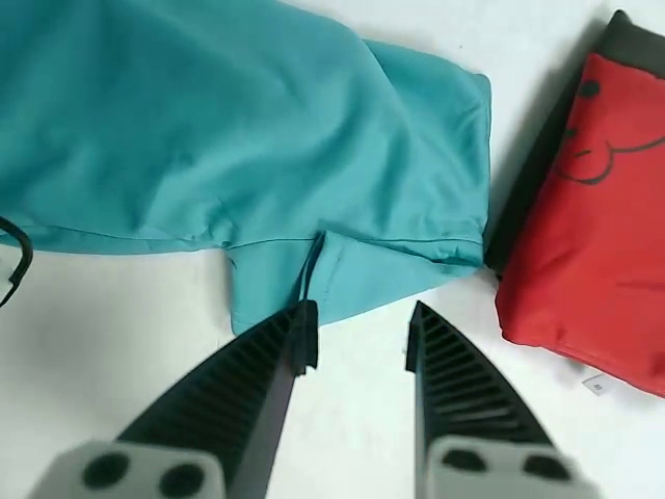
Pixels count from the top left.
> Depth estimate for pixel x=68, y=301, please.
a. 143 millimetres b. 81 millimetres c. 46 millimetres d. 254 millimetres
d
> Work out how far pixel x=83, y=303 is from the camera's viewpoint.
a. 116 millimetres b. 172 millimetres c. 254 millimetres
c
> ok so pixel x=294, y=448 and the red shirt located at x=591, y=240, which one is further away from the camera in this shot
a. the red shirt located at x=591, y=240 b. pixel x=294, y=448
b
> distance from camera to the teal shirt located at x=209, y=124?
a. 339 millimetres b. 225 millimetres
b
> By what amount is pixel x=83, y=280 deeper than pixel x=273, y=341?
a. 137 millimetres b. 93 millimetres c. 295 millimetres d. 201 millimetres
a
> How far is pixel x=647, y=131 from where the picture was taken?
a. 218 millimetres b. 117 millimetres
a
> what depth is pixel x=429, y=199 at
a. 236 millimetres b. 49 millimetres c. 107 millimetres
a
